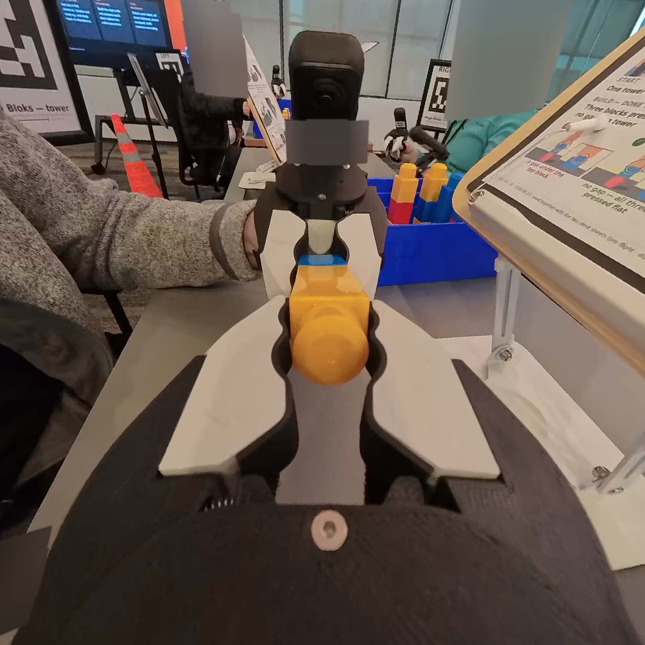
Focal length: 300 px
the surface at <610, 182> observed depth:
0.183 m
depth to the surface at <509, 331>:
0.306 m
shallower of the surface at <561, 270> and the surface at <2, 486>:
the surface at <561, 270>
